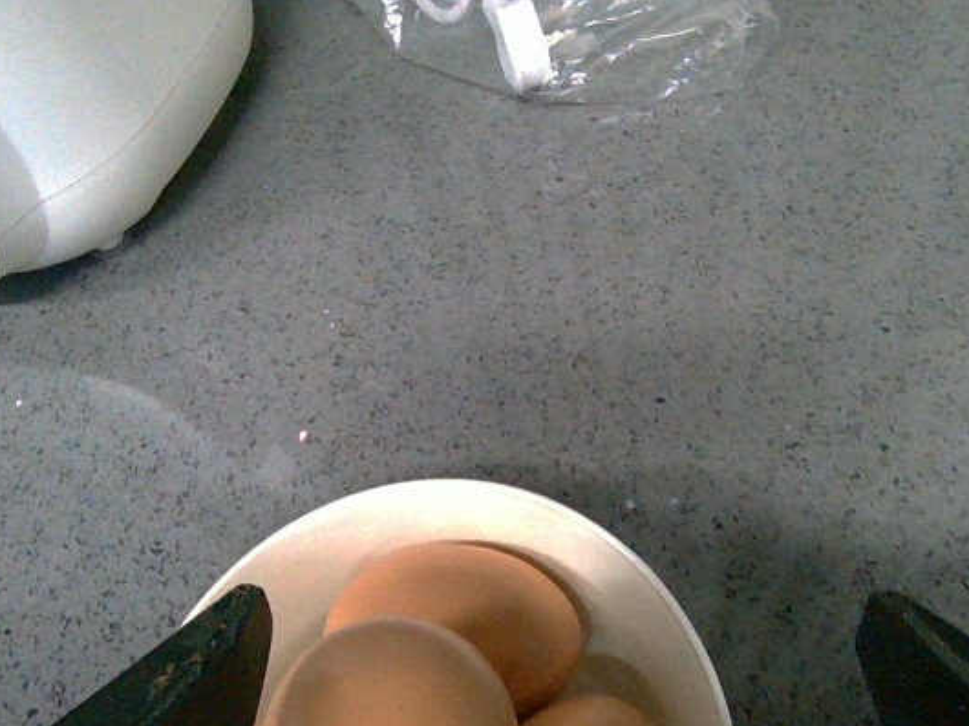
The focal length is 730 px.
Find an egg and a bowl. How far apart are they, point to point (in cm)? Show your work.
Egg: pixel (479, 591), depth ≈ 15.4 cm
Bowl: pixel (646, 657), depth ≈ 14.7 cm
Offset across the image ≈ 3.6 cm
Depth offset = 15.4 - 14.7 = 0.7 cm
Total distance = √(offset across the image² + depth offset²) = √(3.6² + 0.7²) = 3.7 cm
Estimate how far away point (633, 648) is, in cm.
15.0
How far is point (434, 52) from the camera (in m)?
0.328
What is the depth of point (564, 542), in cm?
15.5
